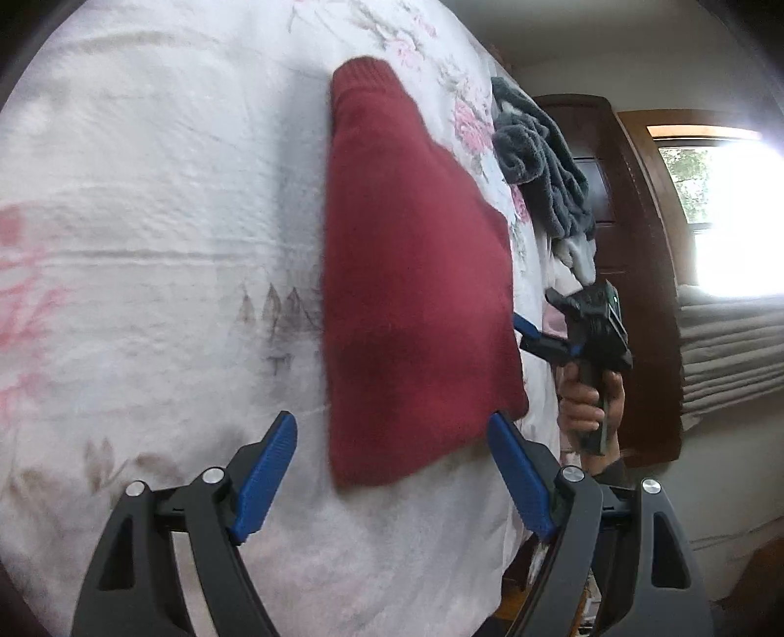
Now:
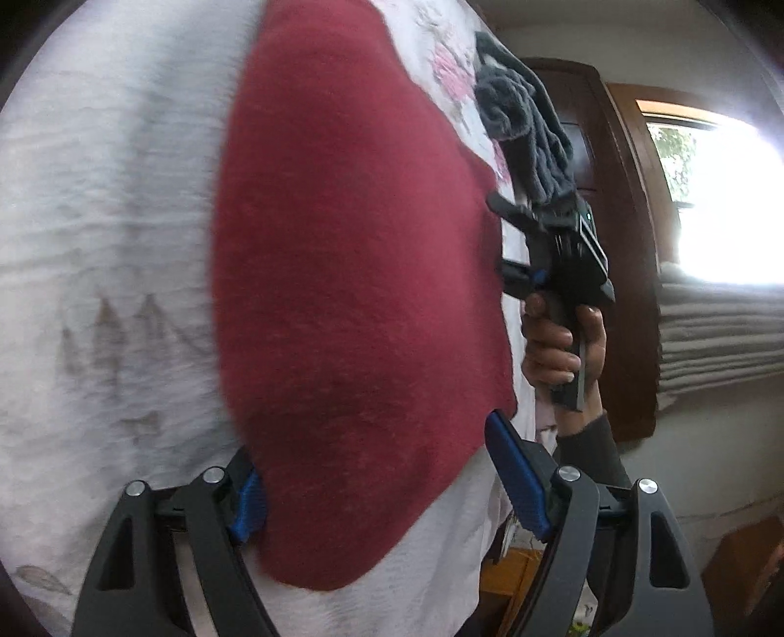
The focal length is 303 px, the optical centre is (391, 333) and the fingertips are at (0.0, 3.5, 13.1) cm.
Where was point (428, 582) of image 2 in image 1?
[453, 564]
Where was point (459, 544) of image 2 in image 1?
[482, 536]
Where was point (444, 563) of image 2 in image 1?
[469, 550]
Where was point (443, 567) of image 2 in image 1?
[468, 554]
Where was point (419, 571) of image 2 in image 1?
[446, 547]
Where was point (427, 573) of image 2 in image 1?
[452, 553]
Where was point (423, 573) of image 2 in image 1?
[449, 552]
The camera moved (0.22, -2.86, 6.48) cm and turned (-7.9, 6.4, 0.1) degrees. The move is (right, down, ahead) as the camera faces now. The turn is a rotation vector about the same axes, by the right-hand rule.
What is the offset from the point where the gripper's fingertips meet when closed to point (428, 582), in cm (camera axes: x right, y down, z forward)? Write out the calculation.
In image 1: (453, 564)
Lens distortion: too large to triangulate
Depth by eye ≈ 21.4 cm
Right of the camera ≈ 3.5 cm
Down from the camera ≈ 23.8 cm
From the fingertips = (right, down, depth) − fingertips = (3.5, 23.8, 21.4) − (0.0, 3.5, 13.1) = (3.5, 20.3, 8.3) cm
Would the fingertips close on that exact spot? no
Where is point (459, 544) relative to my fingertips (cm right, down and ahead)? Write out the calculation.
In image 1: (482, 536)
Lens distortion: significant, but it mostly cancels in the depth
With the camera's turn undone = (482, 536) rotated by (7.9, -6.4, -0.1) degrees = (441, 476)
Parallax in y = 476 − 544 = -68 px
Pixels from centre = 476 − 333 = 143 px
Depth = (focal length × move down − pixels from centre × move ahead) / parallax = (303 × (-2.86) − 143 × 6.48) / (-68) = (-866.58 − 926.64) / (-68) = -1793.22 / (-68) = 26.4 cm
Right of the camera ≈ 7.4 cm
Down from the camera ≈ 23.0 cm
From the fingertips = (right, down, depth) − fingertips = (7.4, 23.0, 26.4) − (0.0, 3.5, 13.1) = (7.4, 19.5, 13.3) cm
Would the fingertips close on that exact spot? no
